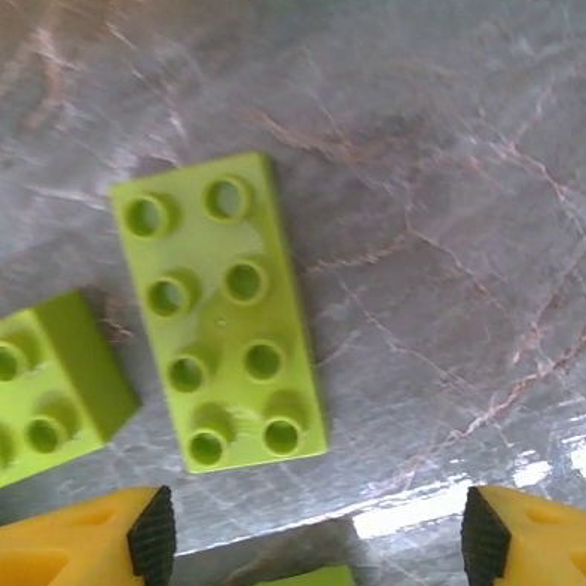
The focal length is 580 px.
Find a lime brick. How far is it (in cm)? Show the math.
Position in the image: (198, 228)
Endpoints: (187, 168), (254, 464)
Size in pixels = √((254 - 187)² + (464 - 168)²) = 303 px
Real size ≈ 6.2 cm
Depth = focal length · real size / size in pixels = 580 · 6.2 / 303 = 11.9 cm
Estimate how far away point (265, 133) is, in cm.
11.9
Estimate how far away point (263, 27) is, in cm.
11.5
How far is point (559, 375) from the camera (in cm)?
12.3
